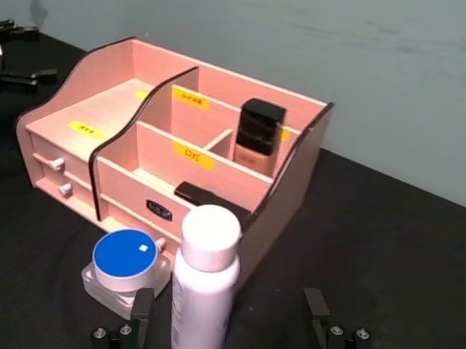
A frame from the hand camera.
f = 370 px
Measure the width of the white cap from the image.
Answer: 3.3 centimetres.
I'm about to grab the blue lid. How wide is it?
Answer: 5.3 centimetres.
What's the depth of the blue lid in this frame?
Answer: 31.0 centimetres.
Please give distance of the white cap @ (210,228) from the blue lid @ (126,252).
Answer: 12.0 centimetres.
